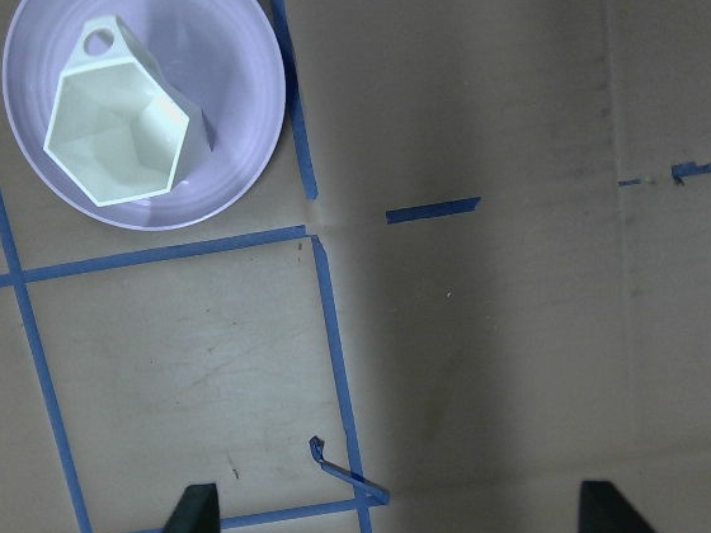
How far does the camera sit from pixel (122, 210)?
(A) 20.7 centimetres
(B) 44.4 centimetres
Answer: (B) 44.4 centimetres
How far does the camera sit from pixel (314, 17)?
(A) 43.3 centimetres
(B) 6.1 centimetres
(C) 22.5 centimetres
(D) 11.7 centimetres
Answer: (A) 43.3 centimetres
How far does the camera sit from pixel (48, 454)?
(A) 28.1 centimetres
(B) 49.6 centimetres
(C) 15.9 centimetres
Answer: (B) 49.6 centimetres
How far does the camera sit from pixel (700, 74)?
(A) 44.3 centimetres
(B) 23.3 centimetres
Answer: (A) 44.3 centimetres
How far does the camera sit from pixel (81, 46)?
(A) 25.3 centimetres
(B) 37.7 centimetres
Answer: (B) 37.7 centimetres
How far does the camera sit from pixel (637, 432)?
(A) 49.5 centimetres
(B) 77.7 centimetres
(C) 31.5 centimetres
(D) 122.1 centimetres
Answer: (A) 49.5 centimetres
